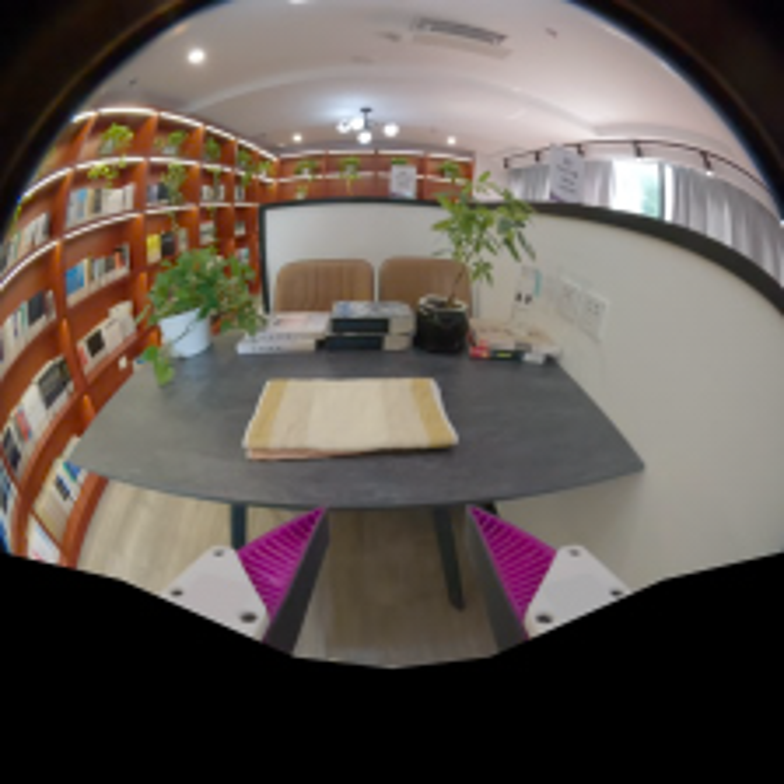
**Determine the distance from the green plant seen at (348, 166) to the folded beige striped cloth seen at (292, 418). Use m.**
4.903

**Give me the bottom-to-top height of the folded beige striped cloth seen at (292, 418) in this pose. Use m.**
0.021

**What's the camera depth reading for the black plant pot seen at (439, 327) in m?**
0.730

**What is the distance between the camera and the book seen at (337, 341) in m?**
0.738

